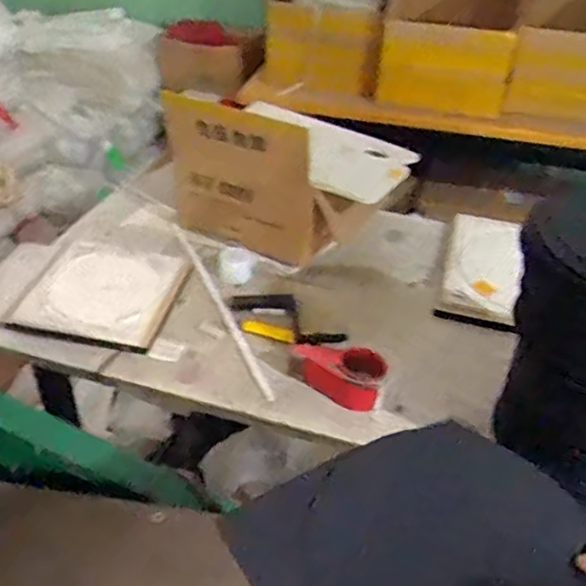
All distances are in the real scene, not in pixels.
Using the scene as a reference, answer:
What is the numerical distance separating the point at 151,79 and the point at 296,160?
1.51 m

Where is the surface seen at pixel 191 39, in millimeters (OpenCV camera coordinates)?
(-410, -1021, 2469)

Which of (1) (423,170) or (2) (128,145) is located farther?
(2) (128,145)

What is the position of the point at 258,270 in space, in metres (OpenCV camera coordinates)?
(-0.069, -0.045, 1.239)

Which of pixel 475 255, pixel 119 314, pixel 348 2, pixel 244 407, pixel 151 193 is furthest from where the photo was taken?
pixel 348 2

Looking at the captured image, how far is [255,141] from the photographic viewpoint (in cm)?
115.7

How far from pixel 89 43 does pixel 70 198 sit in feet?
1.92

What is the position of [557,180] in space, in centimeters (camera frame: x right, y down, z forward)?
(95.2, -40.6, 219.3)

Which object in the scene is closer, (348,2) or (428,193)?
(348,2)

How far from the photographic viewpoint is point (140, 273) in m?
1.19

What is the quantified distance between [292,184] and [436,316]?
14.89 inches

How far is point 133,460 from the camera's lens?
0.81 m

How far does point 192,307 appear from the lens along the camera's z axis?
3.814ft

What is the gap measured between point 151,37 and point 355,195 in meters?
1.84

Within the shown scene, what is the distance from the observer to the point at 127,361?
3.426 feet

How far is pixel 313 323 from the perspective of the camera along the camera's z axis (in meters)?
1.18

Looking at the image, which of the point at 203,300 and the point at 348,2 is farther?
the point at 348,2

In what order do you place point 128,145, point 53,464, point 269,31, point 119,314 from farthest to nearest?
1. point 128,145
2. point 269,31
3. point 119,314
4. point 53,464

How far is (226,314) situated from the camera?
114.1cm

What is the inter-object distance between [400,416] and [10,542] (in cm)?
57.6

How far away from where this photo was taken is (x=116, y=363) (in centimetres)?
104.2

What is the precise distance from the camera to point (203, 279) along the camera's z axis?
1228mm

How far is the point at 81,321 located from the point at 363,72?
1.44 metres
